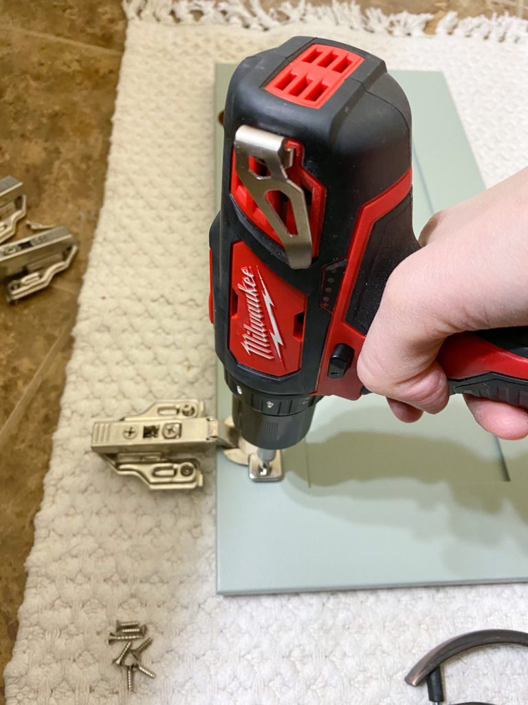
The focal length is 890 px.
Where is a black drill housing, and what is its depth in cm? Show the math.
Location: (350, 180)
Edges: (269, 445), (345, 45)
Apparent size = sqrt((345 - 269)**2 + (445 - 45)**2) = 407 px
Physical size ~ 15.5 cm
Depth = focal length * physical size / apparent size = 890 * 15.5 / 407 = 33.9 cm
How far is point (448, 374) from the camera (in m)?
0.390
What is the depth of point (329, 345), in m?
0.384
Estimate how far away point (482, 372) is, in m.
0.379
